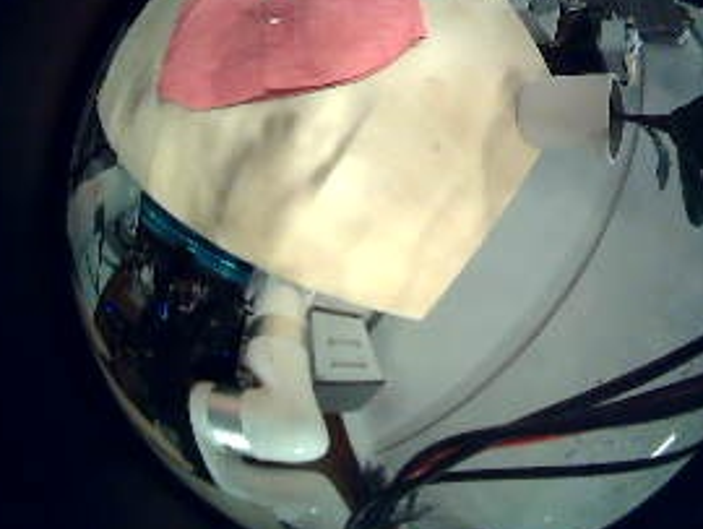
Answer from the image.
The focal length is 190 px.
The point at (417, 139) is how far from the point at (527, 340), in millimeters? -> Estimated: 829 millimeters.
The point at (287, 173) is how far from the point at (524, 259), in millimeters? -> Estimated: 895 millimeters.
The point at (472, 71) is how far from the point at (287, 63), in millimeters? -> Estimated: 320 millimeters.
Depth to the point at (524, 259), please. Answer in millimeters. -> Roughly 617 millimeters from the viewpoint.
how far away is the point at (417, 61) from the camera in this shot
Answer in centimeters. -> Estimated at 18.8 centimeters.
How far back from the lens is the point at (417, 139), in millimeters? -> I'd say 265 millimeters.
